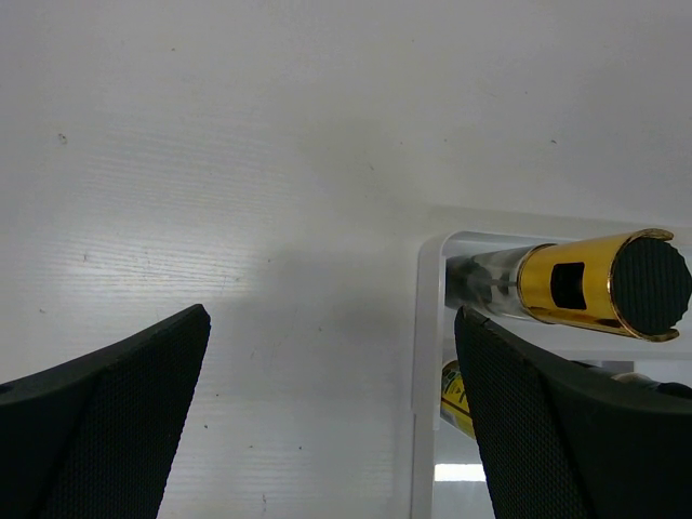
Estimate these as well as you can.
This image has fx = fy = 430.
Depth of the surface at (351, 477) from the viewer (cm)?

30.7 centimetres

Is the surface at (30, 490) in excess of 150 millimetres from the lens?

No

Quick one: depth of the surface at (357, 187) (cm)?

31.7 centimetres

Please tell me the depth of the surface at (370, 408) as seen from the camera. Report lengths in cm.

31.2 centimetres

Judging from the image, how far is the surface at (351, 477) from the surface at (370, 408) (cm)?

5.1 centimetres

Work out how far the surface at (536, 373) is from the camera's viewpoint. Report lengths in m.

0.086 metres

